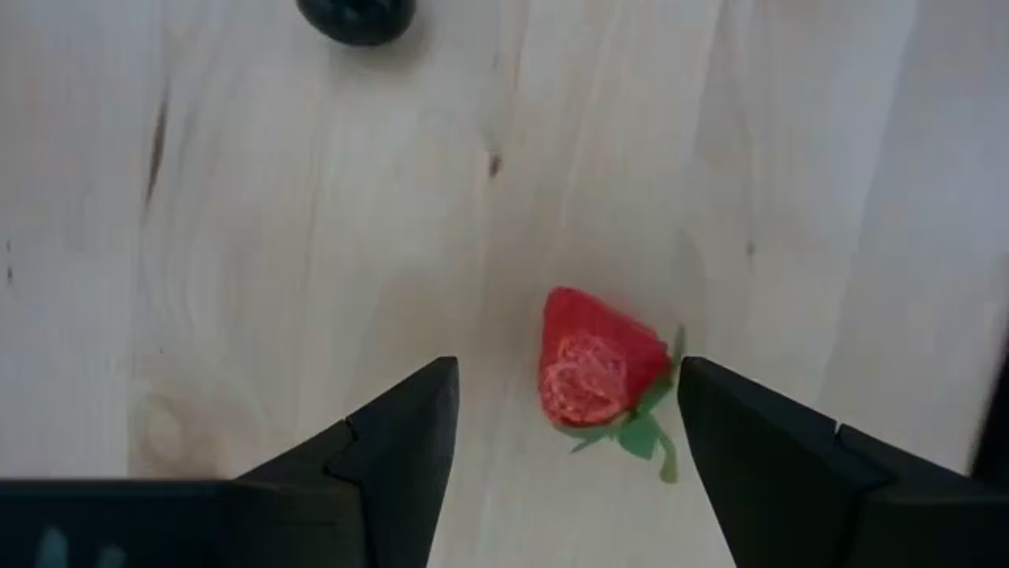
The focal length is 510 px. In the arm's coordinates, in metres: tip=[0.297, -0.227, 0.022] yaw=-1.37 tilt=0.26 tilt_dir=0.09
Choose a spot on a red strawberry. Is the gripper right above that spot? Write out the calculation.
Red strawberry: pixel (604, 357)
Where the gripper would land: (555, 376)
Offset right in the image ≈ 0.011 m
Offset up in the image ≈ 0.004 m
Image right, in the arm's axes = (cos(yaw), sin(yaw)) = (cos(-1.37), sin(-1.37)) = (0.199, -0.980)
Image up, in the arm's axes = (-sin(yaw), cos(yaw)) = (0.980, 0.199)
Move = offset right × image right + offset up × image up = 0.011 × (0.199, -0.980) + 0.004 × (0.980, 0.199) = (0.006, -0.010) m
Goal = tip + move = (0.297, -0.227) + (0.006, -0.010) = (0.303, -0.237) m
Distance to move = √(0.006² + (-0.010)²) = 0.012 m
Lined up (within 0.02 m)? 0.012 < 0.02, so yes
